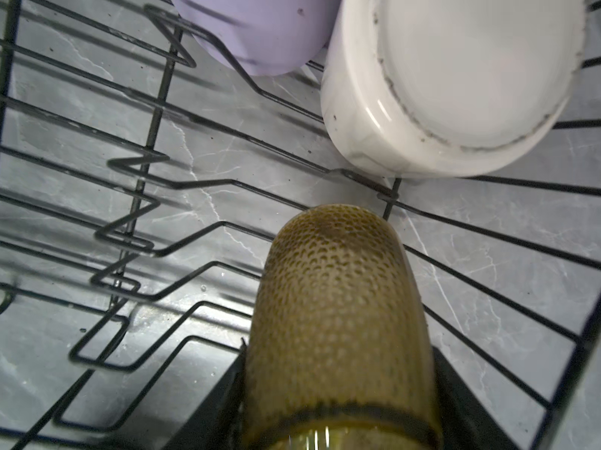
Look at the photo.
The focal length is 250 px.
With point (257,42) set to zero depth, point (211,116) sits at 64 millimeters.
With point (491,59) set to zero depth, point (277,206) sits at 116 millimeters.
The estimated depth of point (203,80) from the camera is 169 millimeters.
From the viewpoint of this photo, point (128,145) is 178 millimeters away.
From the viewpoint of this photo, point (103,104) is 175 millimeters away.
